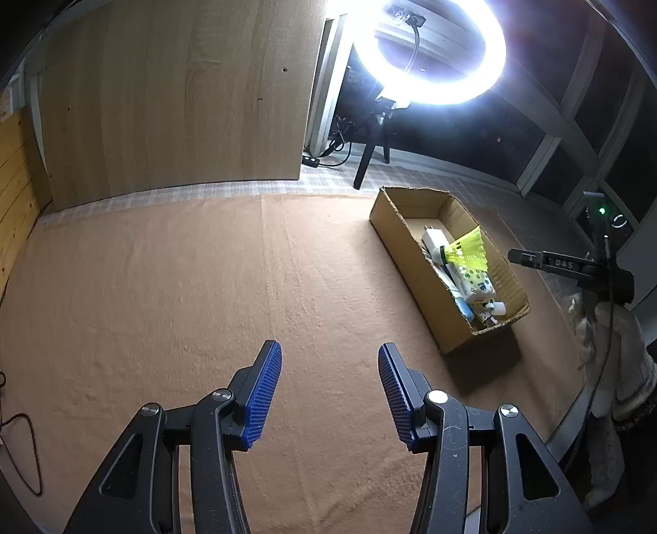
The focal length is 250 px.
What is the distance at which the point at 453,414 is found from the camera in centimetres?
6.4

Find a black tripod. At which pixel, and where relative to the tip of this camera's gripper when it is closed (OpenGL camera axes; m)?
[373, 137], offset (0.086, 0.311, -0.299)

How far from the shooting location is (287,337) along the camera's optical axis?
261 millimetres

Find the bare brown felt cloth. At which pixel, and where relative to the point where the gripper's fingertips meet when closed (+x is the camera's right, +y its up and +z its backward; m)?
[164,288], offset (-0.199, 0.025, -0.128)

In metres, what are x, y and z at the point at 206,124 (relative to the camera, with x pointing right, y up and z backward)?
(-0.203, 0.256, -0.321)

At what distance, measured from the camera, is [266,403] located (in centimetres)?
8.6

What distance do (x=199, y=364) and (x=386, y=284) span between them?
0.820 ft

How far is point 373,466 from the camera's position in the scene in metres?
0.19

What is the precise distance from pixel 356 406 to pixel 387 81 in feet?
1.69

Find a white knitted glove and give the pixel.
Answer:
[624,357]

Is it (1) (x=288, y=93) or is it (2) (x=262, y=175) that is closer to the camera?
(1) (x=288, y=93)

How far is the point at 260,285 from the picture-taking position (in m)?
0.29

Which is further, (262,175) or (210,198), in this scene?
(262,175)

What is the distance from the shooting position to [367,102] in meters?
0.41

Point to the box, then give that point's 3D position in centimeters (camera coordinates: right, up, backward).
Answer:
(411, 255), at (10.7, 3.2, -31.7)

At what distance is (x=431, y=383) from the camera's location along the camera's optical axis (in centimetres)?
25.9

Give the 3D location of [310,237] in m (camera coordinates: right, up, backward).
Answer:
(-0.028, 0.060, -0.357)

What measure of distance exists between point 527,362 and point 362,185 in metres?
0.45

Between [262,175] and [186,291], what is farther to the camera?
[262,175]

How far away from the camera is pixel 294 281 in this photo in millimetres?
305

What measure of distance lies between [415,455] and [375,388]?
0.292ft
